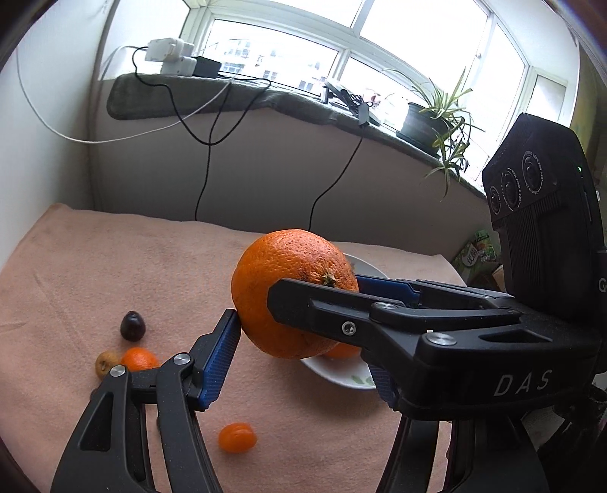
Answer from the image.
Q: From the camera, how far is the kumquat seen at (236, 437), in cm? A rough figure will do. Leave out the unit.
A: 12
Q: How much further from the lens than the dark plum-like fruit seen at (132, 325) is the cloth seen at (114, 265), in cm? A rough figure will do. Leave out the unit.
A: 5
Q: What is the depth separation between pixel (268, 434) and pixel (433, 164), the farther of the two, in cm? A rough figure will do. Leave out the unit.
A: 34
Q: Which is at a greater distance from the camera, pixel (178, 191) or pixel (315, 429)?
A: pixel (178, 191)
